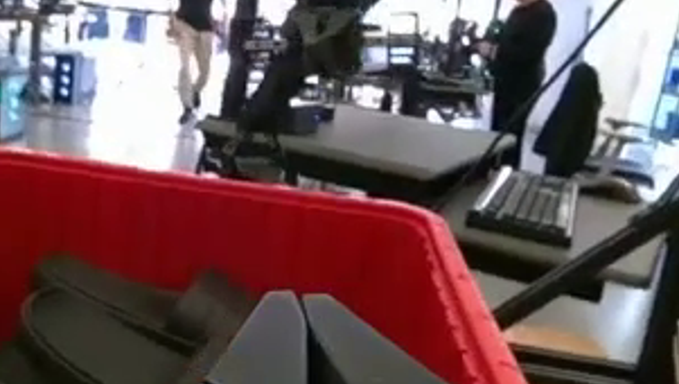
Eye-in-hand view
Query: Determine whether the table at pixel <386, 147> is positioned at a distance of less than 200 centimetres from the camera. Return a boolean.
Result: true
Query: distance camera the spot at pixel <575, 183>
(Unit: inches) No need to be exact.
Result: about 59 inches
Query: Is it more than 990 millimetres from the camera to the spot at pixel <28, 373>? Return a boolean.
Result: false
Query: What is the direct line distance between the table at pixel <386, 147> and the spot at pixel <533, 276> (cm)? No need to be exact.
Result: about 36 centimetres
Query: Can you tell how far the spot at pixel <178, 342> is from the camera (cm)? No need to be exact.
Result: about 57 centimetres
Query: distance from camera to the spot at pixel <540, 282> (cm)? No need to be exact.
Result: about 81 centimetres
